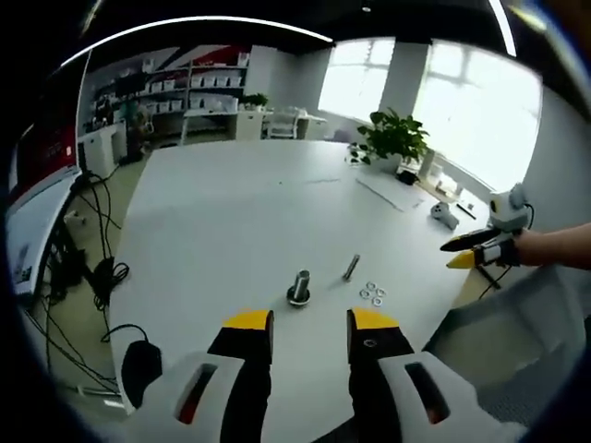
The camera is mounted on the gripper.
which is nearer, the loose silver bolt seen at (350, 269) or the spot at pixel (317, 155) The loose silver bolt seen at (350, 269).
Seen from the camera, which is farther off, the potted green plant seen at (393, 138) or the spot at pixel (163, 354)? The potted green plant seen at (393, 138).
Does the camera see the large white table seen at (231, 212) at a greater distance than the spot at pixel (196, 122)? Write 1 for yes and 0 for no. 0
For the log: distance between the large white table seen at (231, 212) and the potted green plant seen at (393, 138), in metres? 0.91 m.
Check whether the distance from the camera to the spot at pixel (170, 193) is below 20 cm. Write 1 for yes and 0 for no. 0
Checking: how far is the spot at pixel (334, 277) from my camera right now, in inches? 14 in.
